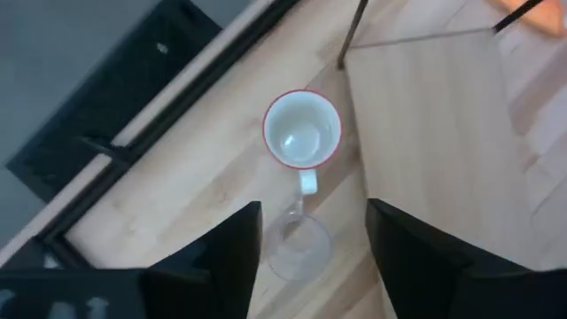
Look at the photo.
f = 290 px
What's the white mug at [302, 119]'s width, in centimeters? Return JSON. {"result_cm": 7.9}
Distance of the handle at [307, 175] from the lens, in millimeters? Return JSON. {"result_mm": 307}
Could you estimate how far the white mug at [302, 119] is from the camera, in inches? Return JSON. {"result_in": 12.1}
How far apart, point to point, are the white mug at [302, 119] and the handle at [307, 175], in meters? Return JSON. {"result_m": 0.061}
